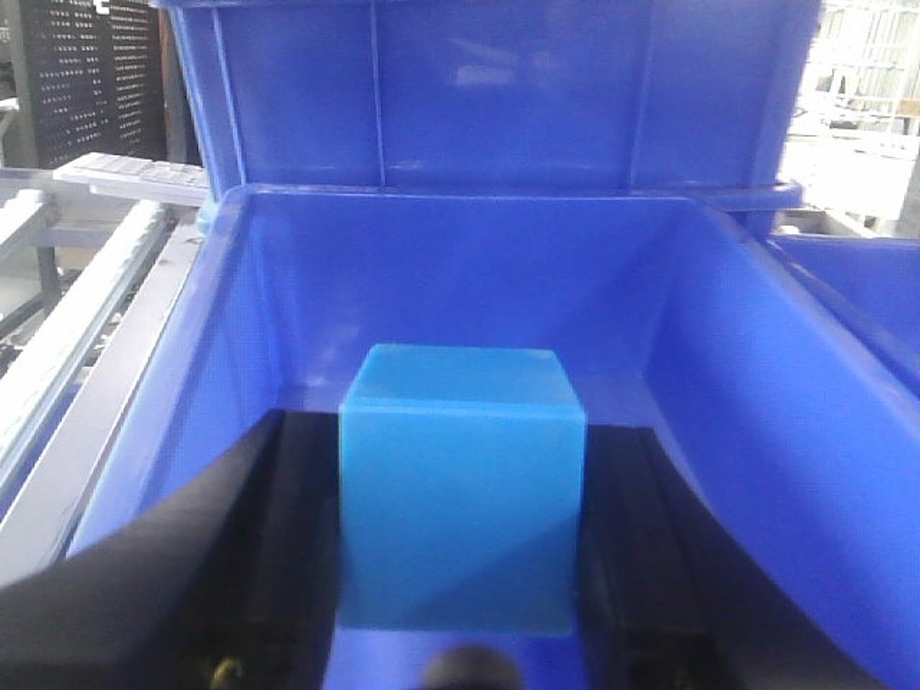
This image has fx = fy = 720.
The blue block at <460, 475> has a width of 3 cm.
Comparing the blue block at <460, 475> with the bin at <748, 373>, the object at greater depth is the bin.
